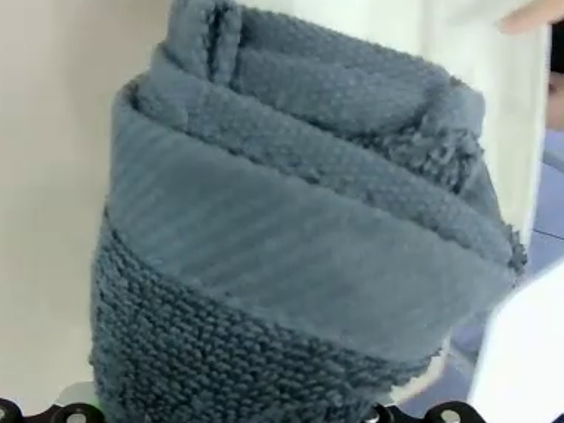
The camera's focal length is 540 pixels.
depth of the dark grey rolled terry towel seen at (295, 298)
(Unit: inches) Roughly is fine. 3
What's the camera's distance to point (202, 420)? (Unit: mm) 87
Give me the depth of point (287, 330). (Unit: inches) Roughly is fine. 3
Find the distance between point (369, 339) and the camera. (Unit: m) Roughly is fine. 0.08
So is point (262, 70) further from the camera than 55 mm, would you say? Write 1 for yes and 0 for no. 1
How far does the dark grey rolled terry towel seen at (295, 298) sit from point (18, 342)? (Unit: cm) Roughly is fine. 36
